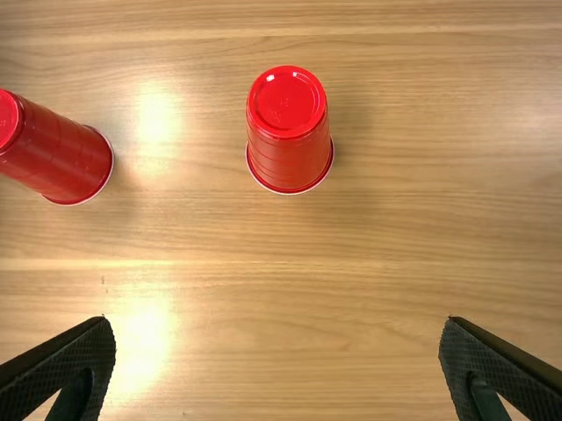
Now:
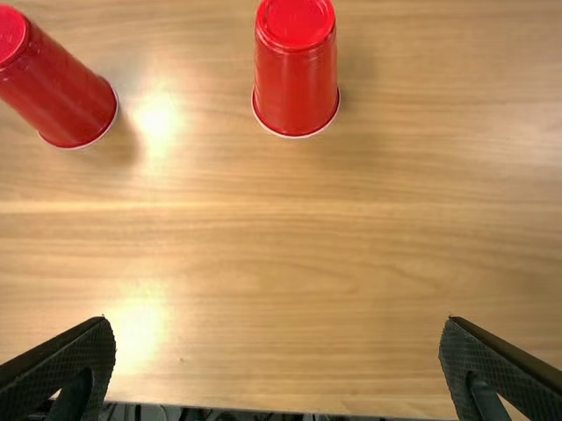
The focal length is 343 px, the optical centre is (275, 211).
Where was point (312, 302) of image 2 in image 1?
[306, 359]
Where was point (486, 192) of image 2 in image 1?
[477, 249]
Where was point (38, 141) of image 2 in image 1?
[38, 198]
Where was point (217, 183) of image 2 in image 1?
[213, 241]
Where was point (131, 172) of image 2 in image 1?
[129, 229]
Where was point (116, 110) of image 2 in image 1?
[112, 163]
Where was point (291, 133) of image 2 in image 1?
[285, 190]
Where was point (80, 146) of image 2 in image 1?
[79, 202]
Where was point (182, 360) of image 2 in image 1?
[184, 413]
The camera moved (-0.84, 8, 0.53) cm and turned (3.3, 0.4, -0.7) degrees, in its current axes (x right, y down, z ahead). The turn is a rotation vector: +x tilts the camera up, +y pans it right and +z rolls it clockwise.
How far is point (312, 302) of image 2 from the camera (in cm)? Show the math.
In image 1: (306, 359)
Lens distortion: small
With the camera's turn undone = (306, 359) rotated by (-3.3, -0.4, 0.7) degrees = (302, 383)
Parallax in y = 383 − 302 = 81 px
Pixels from centre = 383 − 211 = 172 px
Depth = (focal length × move down − pixels from centre × move ahead) ÷ parallax = (343 × 8 − 172 × 0.53) ÷ 81 = (2744 − 91.16) ÷ 81 = 2652.84 ÷ 81 = 32.8 cm
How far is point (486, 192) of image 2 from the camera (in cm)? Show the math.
In image 1: (477, 249)
Lens distortion: small
With the camera's turn undone = (477, 249) rotated by (-3.3, -0.4, 0.7) degrees = (475, 271)
Parallax in y = 271 − 192 = 79 px
Pixels from centre = 271 − 211 = 60 px
Depth = (focal length × move down − pixels from centre × move ahead) ÷ parallax = (343 × 8 − 60 × 0.53) ÷ 79 = (2744 − 31.8) ÷ 79 = 2712.2 ÷ 79 = 34.3 cm
